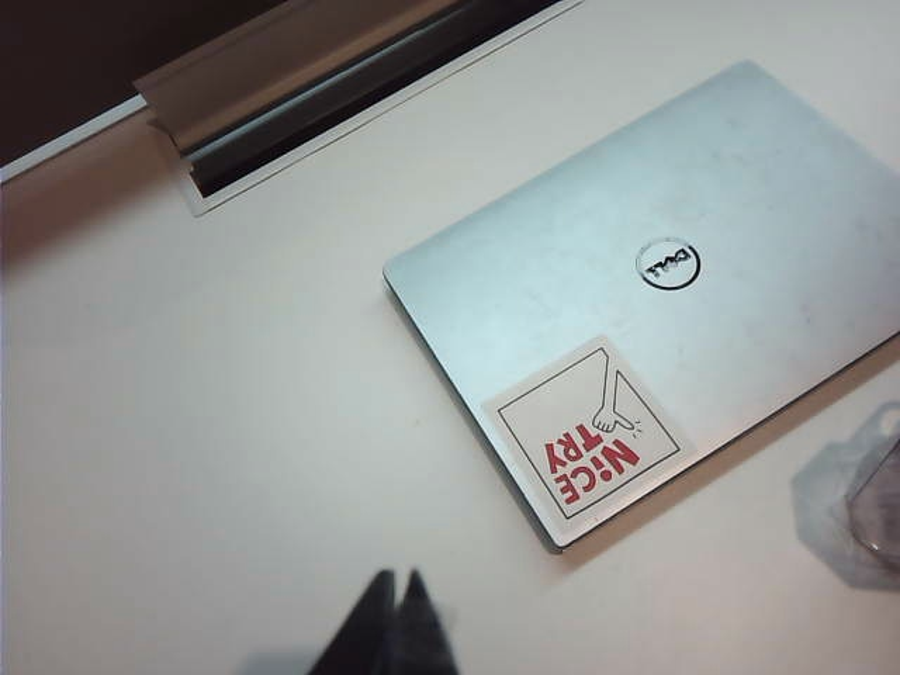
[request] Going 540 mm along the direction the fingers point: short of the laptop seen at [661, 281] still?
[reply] no
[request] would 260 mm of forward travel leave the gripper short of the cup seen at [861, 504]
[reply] no
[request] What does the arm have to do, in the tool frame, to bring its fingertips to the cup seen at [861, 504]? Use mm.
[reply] right 230 mm, down 174 mm and forward 206 mm
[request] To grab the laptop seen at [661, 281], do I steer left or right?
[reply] right
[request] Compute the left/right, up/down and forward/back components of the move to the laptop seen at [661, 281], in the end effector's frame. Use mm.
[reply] right 136 mm, down 89 mm and forward 318 mm
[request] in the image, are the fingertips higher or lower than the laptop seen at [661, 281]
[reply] lower
